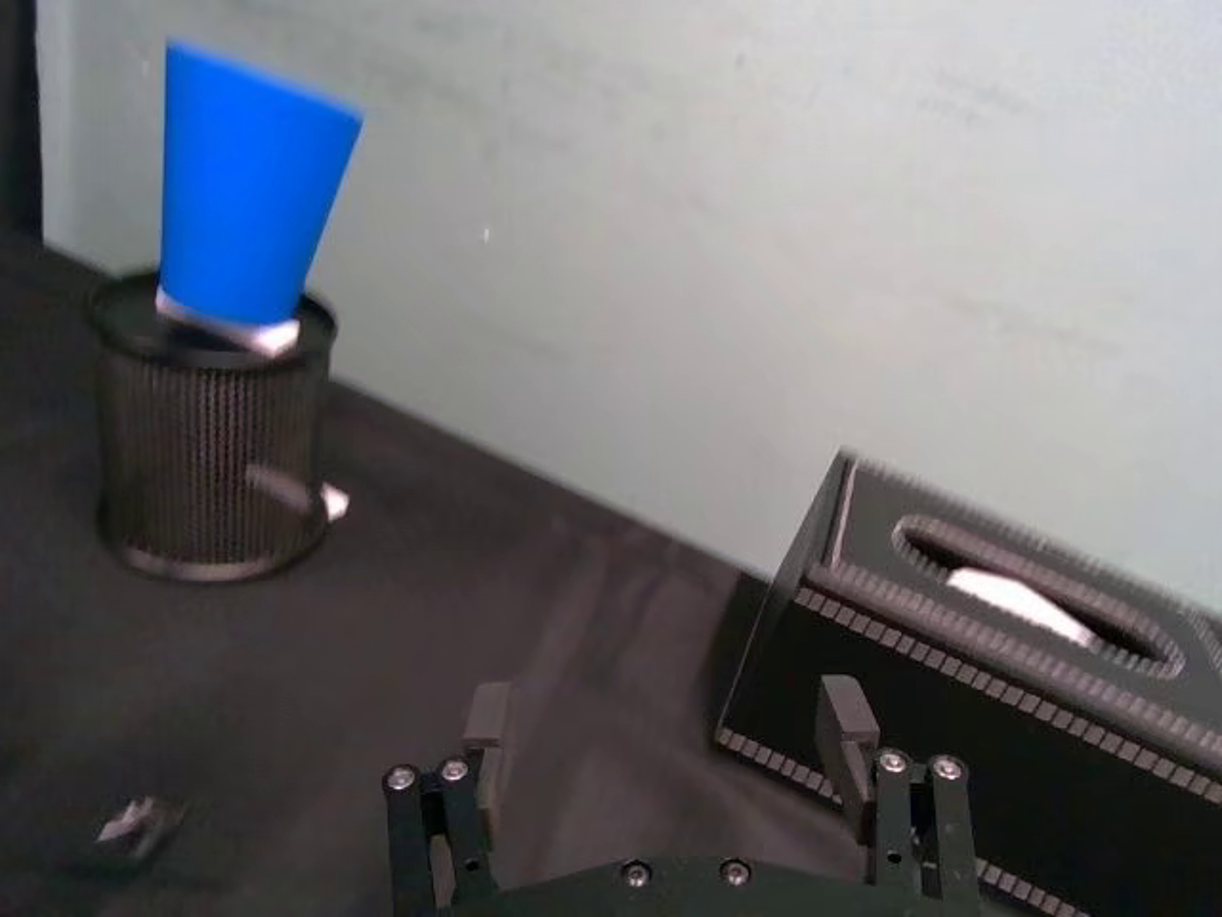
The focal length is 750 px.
**Longest side of the blue cup near (251,180) — how long?
a. 3.4 in
b. 5.4 in
c. 13.3 in
d. 8.5 in**
a. 3.4 in

